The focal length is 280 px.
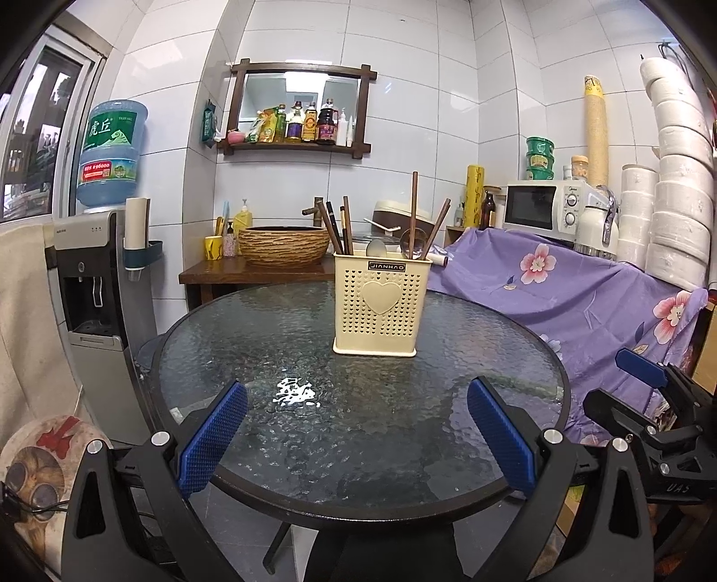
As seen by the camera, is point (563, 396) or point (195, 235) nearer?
point (563, 396)

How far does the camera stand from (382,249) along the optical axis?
0.399 metres

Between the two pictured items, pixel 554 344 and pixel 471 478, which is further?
pixel 554 344

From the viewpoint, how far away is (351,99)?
1.199 metres

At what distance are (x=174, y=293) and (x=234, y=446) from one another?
953mm

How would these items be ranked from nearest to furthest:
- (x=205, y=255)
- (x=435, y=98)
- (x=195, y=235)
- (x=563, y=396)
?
(x=563, y=396) → (x=195, y=235) → (x=205, y=255) → (x=435, y=98)

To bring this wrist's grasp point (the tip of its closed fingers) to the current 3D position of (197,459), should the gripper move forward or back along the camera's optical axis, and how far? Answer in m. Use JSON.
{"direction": "back", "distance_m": 0.065}

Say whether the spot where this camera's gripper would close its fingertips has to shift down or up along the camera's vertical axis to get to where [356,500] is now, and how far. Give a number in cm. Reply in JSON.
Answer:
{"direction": "down", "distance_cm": 13.1}

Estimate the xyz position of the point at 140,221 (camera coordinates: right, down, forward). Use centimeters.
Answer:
(-69.2, -25.5, 64.6)

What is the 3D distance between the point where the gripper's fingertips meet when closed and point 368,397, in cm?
22.0

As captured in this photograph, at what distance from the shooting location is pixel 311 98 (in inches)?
45.41

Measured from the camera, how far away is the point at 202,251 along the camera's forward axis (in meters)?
1.113

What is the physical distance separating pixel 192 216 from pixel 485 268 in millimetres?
1246

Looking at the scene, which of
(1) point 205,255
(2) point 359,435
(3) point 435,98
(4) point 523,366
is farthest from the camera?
(3) point 435,98

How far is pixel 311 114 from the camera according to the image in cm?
110.9

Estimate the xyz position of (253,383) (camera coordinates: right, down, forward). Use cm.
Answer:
(-13.8, 10.9, 33.5)

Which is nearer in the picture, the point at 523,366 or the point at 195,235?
the point at 523,366

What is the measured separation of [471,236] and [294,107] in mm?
1099

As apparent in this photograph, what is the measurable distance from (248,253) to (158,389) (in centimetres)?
78.1

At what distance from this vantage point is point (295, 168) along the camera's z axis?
1261mm

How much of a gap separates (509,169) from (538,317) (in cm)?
90.6

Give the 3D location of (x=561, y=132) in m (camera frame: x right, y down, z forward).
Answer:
(1.118, -0.930, 0.977)

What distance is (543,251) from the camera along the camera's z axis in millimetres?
832

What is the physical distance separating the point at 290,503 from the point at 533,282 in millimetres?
971

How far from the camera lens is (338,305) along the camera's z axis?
40.9 centimetres

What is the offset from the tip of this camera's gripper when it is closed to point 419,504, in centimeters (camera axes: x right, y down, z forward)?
(5.2, 13.6, 5.1)

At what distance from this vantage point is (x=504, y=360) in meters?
0.437
